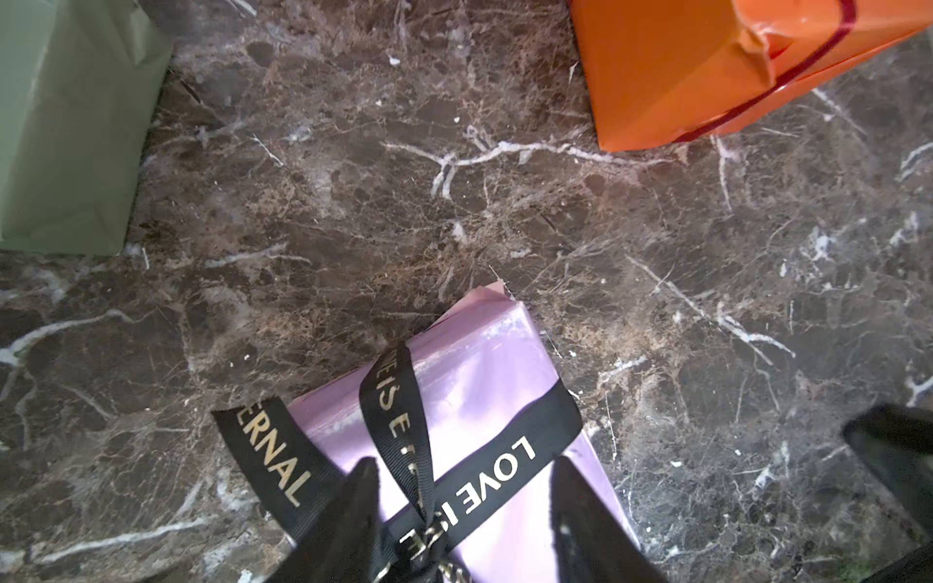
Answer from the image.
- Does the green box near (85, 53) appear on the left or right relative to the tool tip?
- left
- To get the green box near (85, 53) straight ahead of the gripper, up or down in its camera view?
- up
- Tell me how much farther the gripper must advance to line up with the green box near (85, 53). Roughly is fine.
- 0.12 metres
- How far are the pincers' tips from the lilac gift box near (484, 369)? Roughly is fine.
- 0.06 metres
